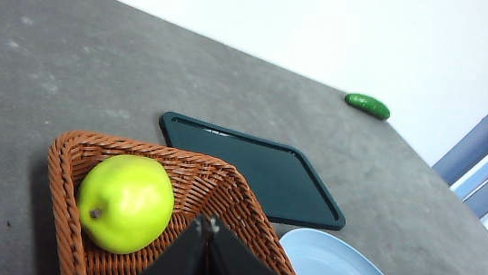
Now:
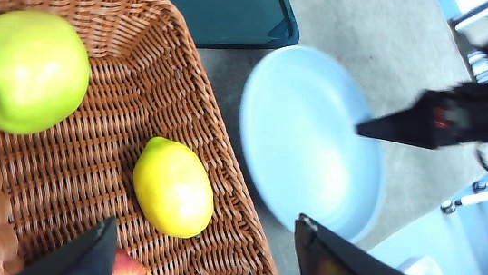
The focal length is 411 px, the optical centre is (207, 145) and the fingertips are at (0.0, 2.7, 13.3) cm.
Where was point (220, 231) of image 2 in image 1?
out of view
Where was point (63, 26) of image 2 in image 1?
[158, 165]
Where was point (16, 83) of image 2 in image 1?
[122, 196]
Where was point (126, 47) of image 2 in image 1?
[197, 205]
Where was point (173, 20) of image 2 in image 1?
[237, 180]
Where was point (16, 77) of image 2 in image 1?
[123, 193]
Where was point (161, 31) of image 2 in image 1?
[227, 190]
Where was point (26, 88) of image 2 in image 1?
[130, 200]
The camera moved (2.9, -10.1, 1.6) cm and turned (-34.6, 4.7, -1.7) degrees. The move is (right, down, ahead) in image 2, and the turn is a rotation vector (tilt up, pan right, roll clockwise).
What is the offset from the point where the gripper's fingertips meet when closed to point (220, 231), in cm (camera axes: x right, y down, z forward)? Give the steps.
In image 1: out of view, so can't triangulate
Depth by eye ≈ 33.5 cm
Right of the camera = (x − centre x) × depth ÷ focal length = (220 − 207) × 33.5 ÷ 411 = 1.1 cm
Down from the camera = (y − centre y) × depth ÷ focal length = (231 − 145) × 33.5 ÷ 411 = 7.0 cm
Offset = (right, down, depth) − fingertips = (1.1, 7.0, 33.5) − (0.0, 2.7, 13.3) = (1.1, 4.3, 20.2) cm
If I closed now, would that point be between the fingertips? no
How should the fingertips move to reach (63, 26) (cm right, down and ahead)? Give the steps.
In image 1: (158, 165)
Lens distortion: small
Corrected for the turn = (158, 165) rotated by (34.6, -4.7, 1.7) degrees = (114, -115)
Disparity in y = -115 − 26 = -141 px
Pixels from centre = -115 − 145 = -260 px
Depth = (focal length × move down − pixels from centre × move ahead) ÷ disparity = (411 × (-10.1) − (-260) × 1.6) ÷ (-141) = (-4151.1 − (-416)) ÷ (-141) = -3735.1 ÷ (-141) = 26.5 cm
Right of the camera = (x − centre x) × depth ÷ focal length = (63 − 207) × 26.5 ÷ 411 = -9.3 cm
Down from the camera = (y − centre y) × depth ÷ focal length = (26 − 145) × 26.5 ÷ 411 = -7.7 cm
Offset = (right, down, depth) − fingertips = (-9.3, -7.7, 26.5) − (0.0, 2.7, 13.3) = (-9.3, -10.4, 13.2) cm
If I closed now, would that point be between the fingertips? no
